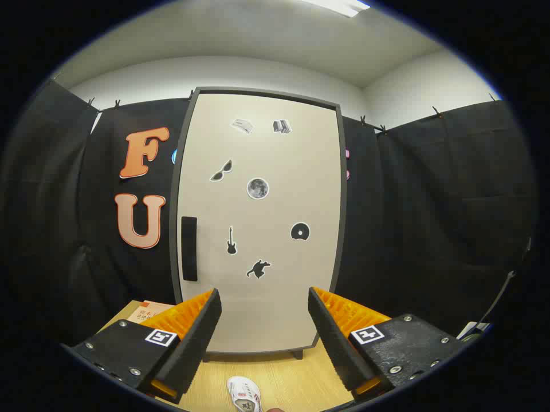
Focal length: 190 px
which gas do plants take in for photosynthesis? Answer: Carbon dioxide
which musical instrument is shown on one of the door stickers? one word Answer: Guitar
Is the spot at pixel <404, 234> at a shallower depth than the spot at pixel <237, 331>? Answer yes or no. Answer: No
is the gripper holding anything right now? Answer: No, the jaws are open and there's nothing between them.
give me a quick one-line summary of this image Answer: A wide-angle view past two open gripper jaws shows a pale door with a dark frame and several stickers, with black curtains on either side and a white shoe on the floor.
